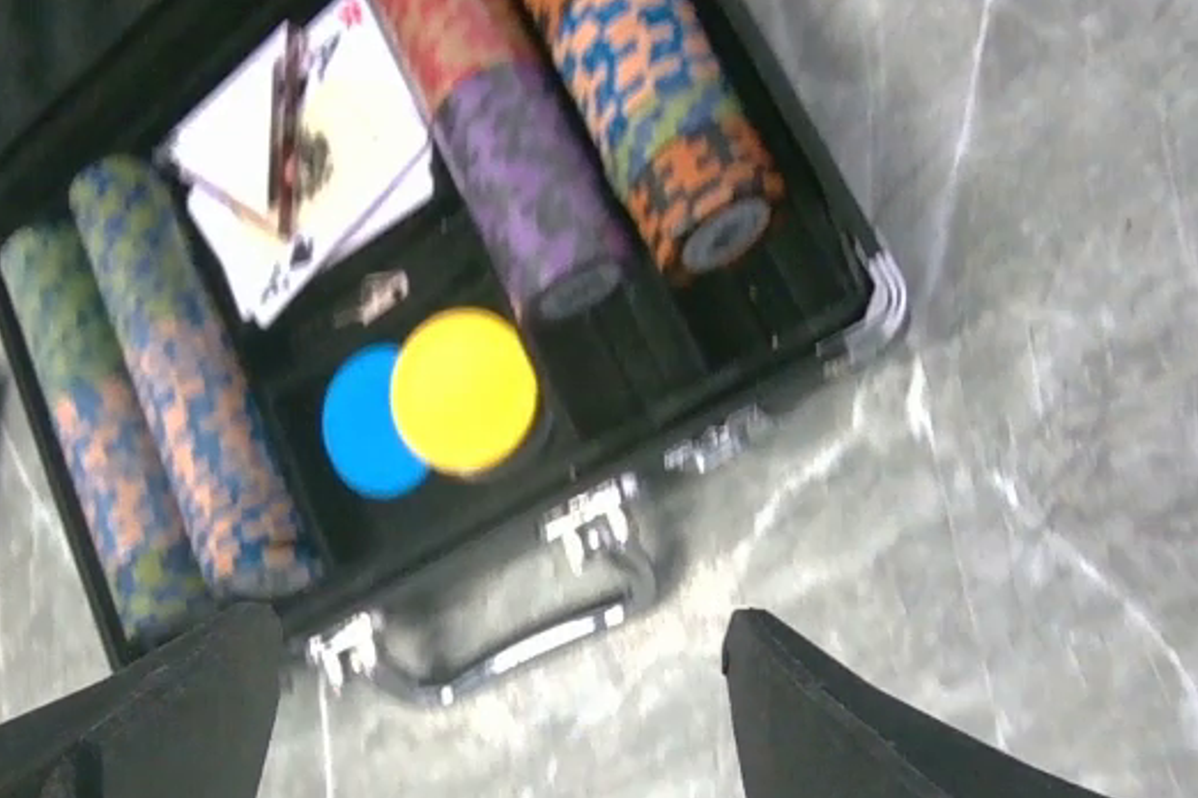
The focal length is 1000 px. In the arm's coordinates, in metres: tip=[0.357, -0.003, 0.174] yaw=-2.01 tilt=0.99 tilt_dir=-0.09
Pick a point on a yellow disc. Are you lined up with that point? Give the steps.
Yellow disc: pixel (465, 378)
Where the gripper would land if lowered straight down: (780, 576)
Error right in the picture ≈ -0.092 m
Error up in the picture ≈ 0.062 m
Picture right, in the arm's axes = (cos(yaw), sin(yaw)) = (cos(-2.01), sin(-2.01)) = (-0.425, -0.905)
Picture up, in the arm's axes = (-sin(yaw), cos(yaw)) = (0.905, -0.425)
Move = error right × picture right + error up × picture up = -0.092 × (-0.425, -0.905) + 0.062 × (0.905, -0.425) = (0.095, 0.057) m
New position = tip + move = (0.357, -0.003) + (0.095, 0.057) = (0.452, 0.054) m
Length of the move = √(0.095² + 0.057²) = 0.111 m
Lined up (within 0.02 m)? 0.111 ≥ 0.02, so no
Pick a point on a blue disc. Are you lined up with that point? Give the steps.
Blue disc: pixel (371, 458)
Where the gripper would land if lowered straight down: (780, 576)
Error right in the picture ≈ -0.135 m
Error up in the picture ≈ 0.038 m
Picture right, in the arm's axes = (cos(yaw), sin(yaw)) = (cos(-2.01), sin(-2.01)) = (-0.425, -0.905)
Picture up, in the arm's axes = (-sin(yaw), cos(yaw)) = (0.905, -0.425)
Move = error right × picture right + error up × picture up = -0.135 × (-0.425, -0.905) + 0.038 × (0.905, -0.425) = (0.092, 0.106) m
New position = tip + move = (0.357, -0.003) + (0.092, 0.106) = (0.449, 0.103) m
Length of the move = √(0.092² + 0.106²) = 0.140 m
Lined up (within 0.02 m)? 0.140 ≥ 0.02, so no
